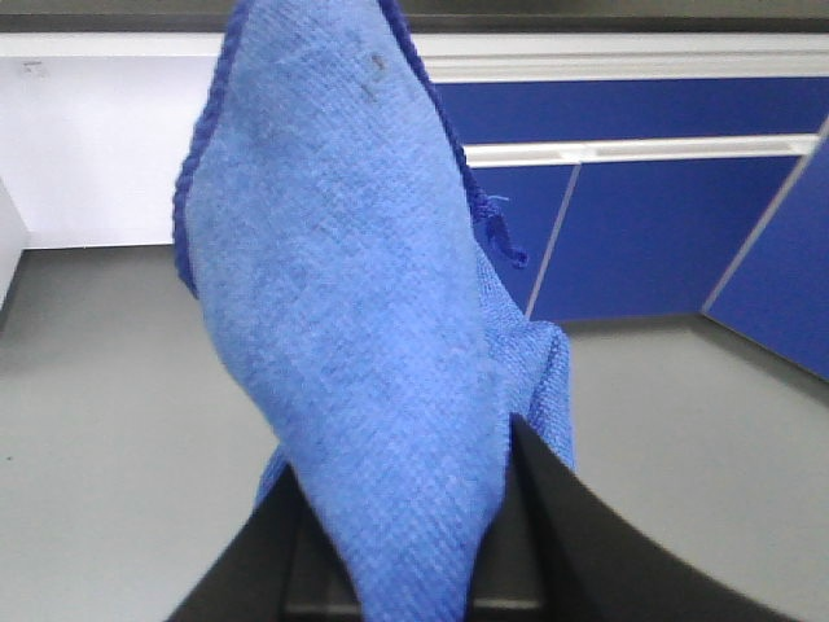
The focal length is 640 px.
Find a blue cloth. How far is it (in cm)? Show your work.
Position in the image: (360, 316)
Endpoints: (223, 48), (478, 543)
Size in pixels = √((478 − 223)² + (543 − 48)²) = 557 px
Physical size ≈ 8.4 cm
Distance from the camera = focal length × physical size / size in pixels = 640 × 8.4 / 557 = 9.7 cm
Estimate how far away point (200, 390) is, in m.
1.241
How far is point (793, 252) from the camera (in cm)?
118.5
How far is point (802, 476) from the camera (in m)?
1.214
